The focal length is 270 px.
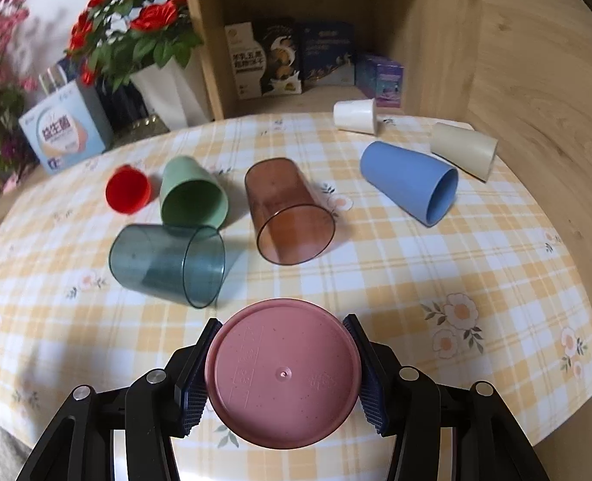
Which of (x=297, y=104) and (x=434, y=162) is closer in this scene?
(x=434, y=162)

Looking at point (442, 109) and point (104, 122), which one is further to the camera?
point (104, 122)

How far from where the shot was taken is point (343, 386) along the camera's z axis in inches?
3.02

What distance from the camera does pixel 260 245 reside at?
22.3cm

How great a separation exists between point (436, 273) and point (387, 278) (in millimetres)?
55

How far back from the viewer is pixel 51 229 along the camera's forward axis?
33.0 cm

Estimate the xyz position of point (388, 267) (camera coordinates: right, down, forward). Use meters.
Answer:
(0.090, 0.025, 0.246)

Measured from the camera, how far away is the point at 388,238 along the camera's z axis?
270 mm

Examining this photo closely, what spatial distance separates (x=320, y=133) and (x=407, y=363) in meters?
0.378

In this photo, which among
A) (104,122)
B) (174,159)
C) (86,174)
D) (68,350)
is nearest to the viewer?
(68,350)

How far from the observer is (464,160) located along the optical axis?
1.106 feet

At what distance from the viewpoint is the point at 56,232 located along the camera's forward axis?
32.3 centimetres

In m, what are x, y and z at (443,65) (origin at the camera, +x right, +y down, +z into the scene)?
(0.306, -0.364, 0.400)

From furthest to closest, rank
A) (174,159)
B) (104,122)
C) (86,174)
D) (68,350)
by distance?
(104,122) > (86,174) > (174,159) > (68,350)

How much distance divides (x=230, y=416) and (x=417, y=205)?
253 mm

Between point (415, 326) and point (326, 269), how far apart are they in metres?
0.098

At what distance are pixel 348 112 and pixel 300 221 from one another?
0.908 feet

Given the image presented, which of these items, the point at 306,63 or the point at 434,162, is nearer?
the point at 434,162

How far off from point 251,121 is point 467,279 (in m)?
0.447

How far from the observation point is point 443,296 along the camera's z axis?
0.726ft

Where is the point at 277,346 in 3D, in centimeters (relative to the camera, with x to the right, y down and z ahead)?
(-0.6, 3.6, 8.6)

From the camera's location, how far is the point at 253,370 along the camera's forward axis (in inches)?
3.17

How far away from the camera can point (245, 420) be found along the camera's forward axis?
70mm
